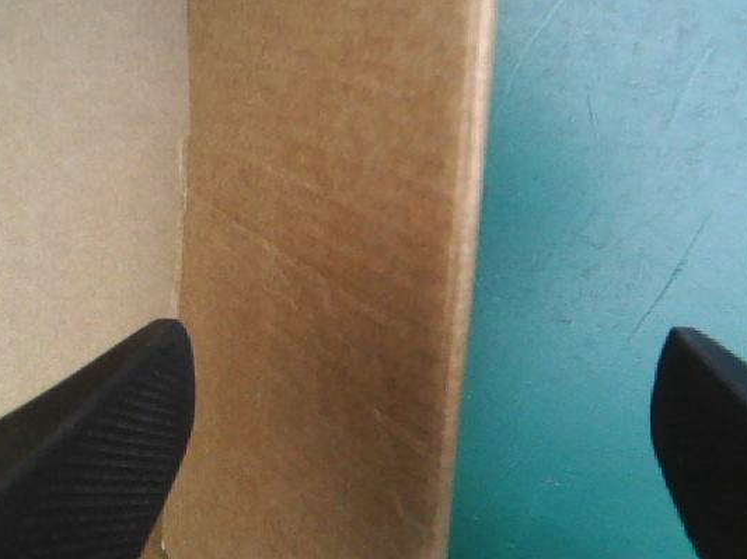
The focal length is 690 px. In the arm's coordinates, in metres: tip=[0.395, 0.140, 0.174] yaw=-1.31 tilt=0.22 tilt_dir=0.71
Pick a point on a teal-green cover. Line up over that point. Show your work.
Teal-green cover: pixel (676, 174)
Where the gripper would land: (424, 372)
Offset right in the image ≈ 0.065 m
Offset up in the image ≈ 0.024 m
Image right, in the arm's axes = (cos(yaw), sin(yaw)) = (cos(-1.31), sin(-1.31)) = (0.258, -0.966)
Image up, in the arm's axes = (-sin(yaw), cos(yaw)) = (0.966, 0.258)
Move = offset right × image right + offset up × image up = 0.065 × (0.258, -0.966) + 0.024 × (0.966, 0.258) = (0.040, -0.057) m
New position = tip + move = (0.395, 0.140) + (0.040, -0.057) = (0.435, 0.083) m
Length of the move = √(0.040² + (-0.057)²) = 0.070 m
Lined up to begin with (within 0.02 m)? 0.070 ≥ 0.02, so no
